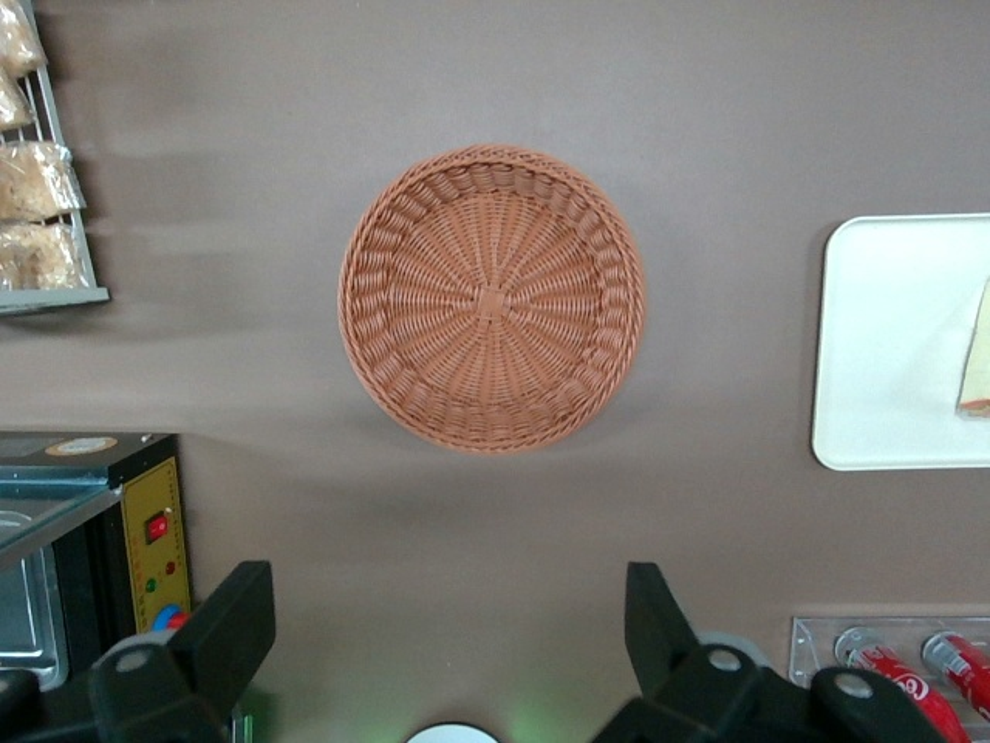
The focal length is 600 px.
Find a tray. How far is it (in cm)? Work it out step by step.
Location: (905, 277)
Endpoints: (901, 217), (901, 468)
Apparent span = 468 - 217 = 251 px
Real span: about 26.6 cm
Distance = focal length * real span / apparent span = 600 * 26.6 / 251 = 63.6 cm
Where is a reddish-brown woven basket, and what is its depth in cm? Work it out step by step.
Location: (489, 308)
Endpoints: (491, 146), (491, 452)
Apparent span = 452 - 146 = 306 px
Real span: about 29.0 cm
Distance = focal length * real span / apparent span = 600 * 29.0 / 306 = 56.9 cm
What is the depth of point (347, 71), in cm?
58.6
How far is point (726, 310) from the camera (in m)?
0.623
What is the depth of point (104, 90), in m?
0.594
